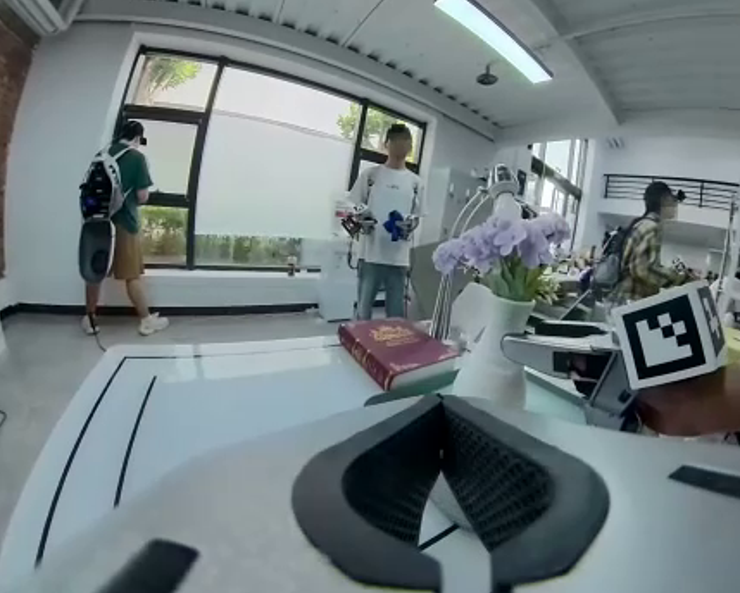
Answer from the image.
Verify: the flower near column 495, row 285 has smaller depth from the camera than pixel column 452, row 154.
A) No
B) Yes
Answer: B) Yes
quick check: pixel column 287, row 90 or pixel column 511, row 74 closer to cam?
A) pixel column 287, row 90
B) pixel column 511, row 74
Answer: B) pixel column 511, row 74
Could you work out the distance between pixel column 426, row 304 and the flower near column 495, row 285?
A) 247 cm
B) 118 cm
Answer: A) 247 cm
